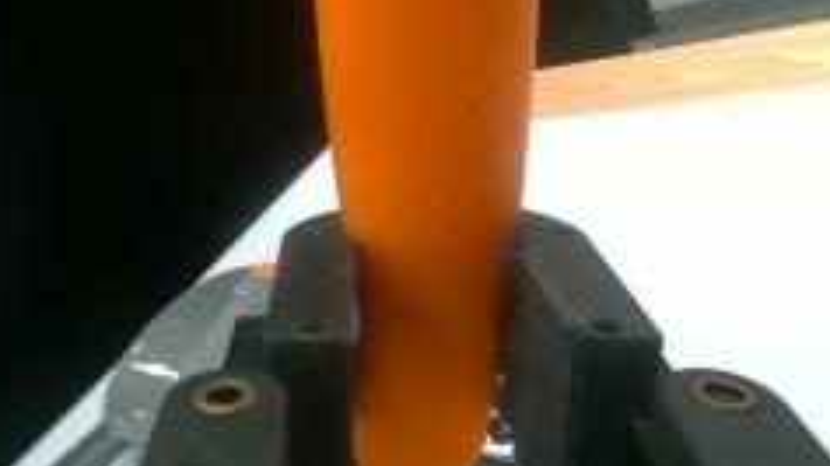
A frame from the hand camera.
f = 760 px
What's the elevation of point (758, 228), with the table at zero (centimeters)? 0.0 centimetres
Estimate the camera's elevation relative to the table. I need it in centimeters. 21.3 centimetres
